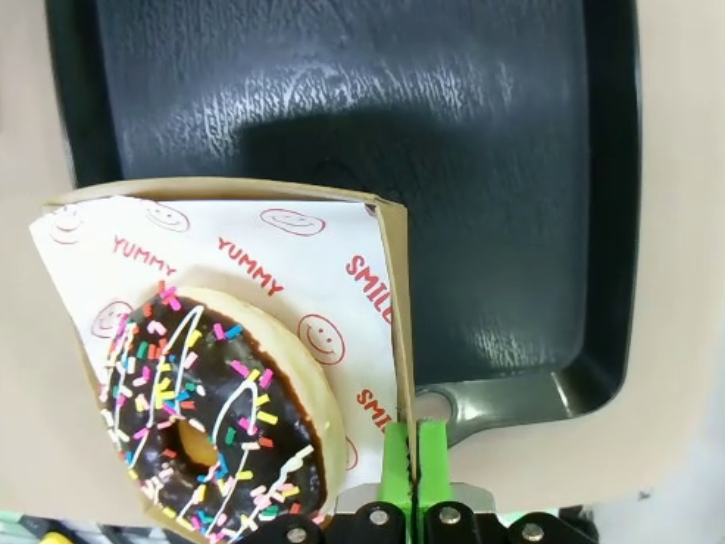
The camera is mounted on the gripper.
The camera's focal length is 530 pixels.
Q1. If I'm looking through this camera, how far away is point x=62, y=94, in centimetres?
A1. Depth: 24 cm.

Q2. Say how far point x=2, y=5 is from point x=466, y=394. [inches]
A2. I get 15 in.

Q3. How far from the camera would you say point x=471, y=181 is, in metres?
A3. Approximately 0.27 m.

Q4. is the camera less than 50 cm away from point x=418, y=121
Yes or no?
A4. Yes.

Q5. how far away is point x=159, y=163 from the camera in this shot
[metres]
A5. 0.27 m.

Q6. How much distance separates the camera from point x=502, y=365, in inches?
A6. About 12 in.

